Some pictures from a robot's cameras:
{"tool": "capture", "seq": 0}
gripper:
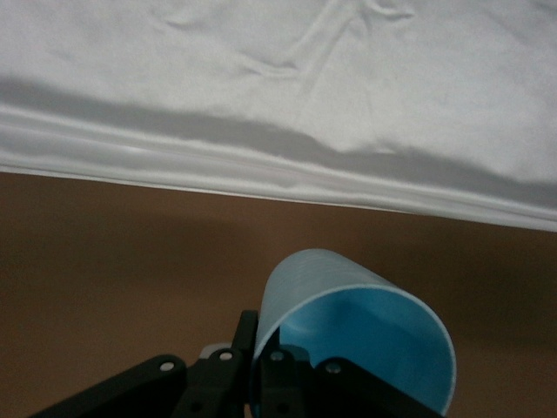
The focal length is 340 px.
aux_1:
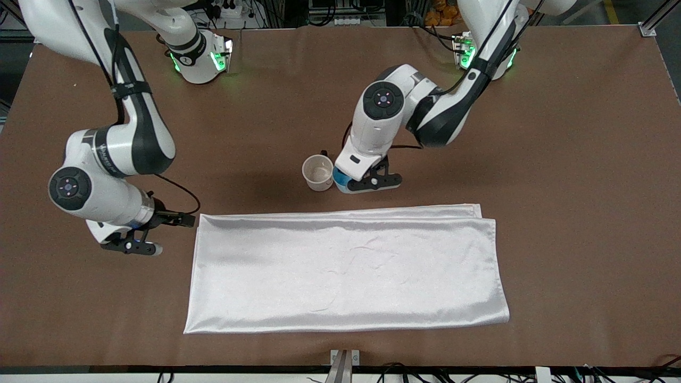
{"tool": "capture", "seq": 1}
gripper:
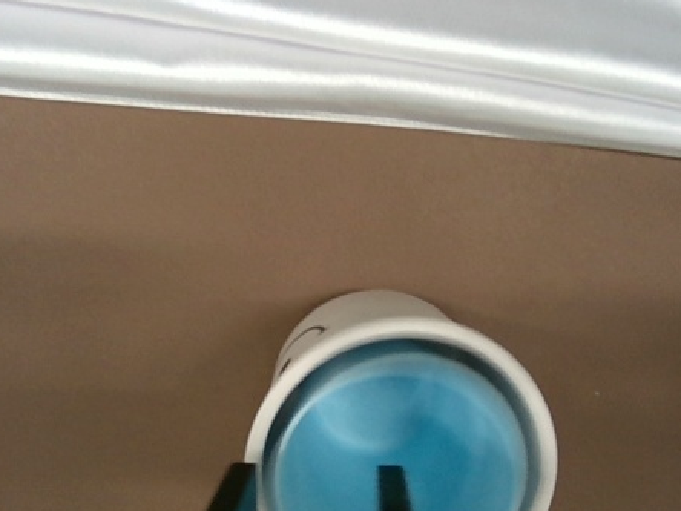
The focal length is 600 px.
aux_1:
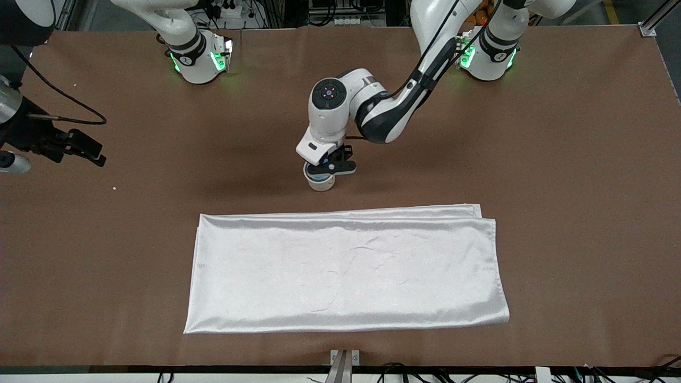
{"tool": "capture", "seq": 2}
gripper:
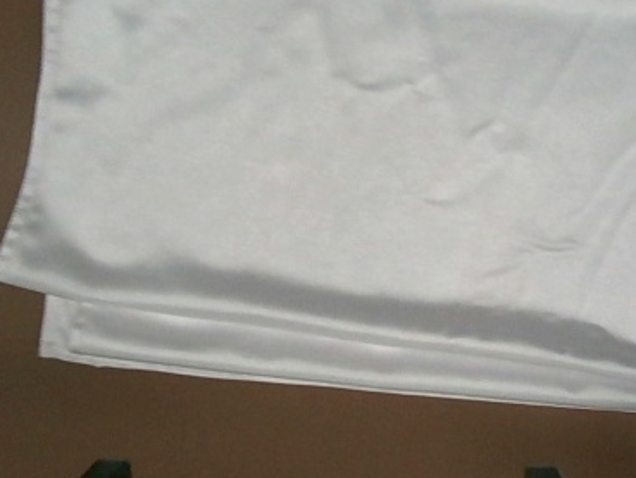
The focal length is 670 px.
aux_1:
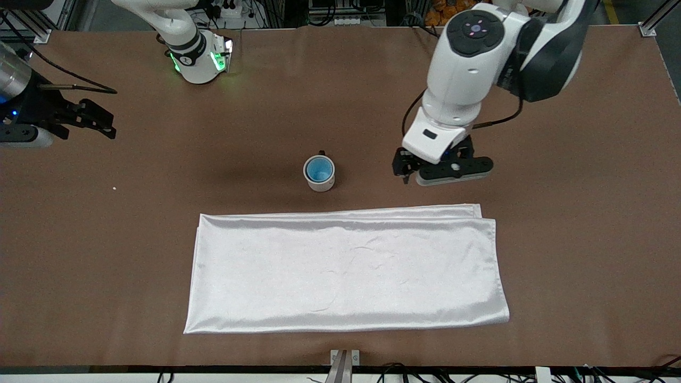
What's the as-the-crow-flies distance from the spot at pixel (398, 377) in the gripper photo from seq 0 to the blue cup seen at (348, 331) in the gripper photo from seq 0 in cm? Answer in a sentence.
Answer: The straight-line distance between the spot at pixel (398, 377) in the gripper photo from seq 0 and the blue cup seen at (348, 331) in the gripper photo from seq 0 is 4.4 centimeters.
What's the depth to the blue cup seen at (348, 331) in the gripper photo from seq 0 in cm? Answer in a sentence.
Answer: The z-distance from the camera to the blue cup seen at (348, 331) in the gripper photo from seq 0 is 20.1 centimeters.
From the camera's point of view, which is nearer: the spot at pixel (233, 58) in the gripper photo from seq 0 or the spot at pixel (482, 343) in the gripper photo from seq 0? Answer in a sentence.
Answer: When the spot at pixel (233, 58) in the gripper photo from seq 0 and the spot at pixel (482, 343) in the gripper photo from seq 0 are compared by distance to the camera, the closer is the spot at pixel (233, 58) in the gripper photo from seq 0.
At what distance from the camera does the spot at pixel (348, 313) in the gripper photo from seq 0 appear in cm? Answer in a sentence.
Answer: The spot at pixel (348, 313) in the gripper photo from seq 0 sits 20.6 centimeters from the camera.
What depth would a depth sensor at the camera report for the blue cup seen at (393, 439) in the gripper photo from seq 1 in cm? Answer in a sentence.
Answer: The depth of the blue cup seen at (393, 439) in the gripper photo from seq 1 is 19.1 centimeters.
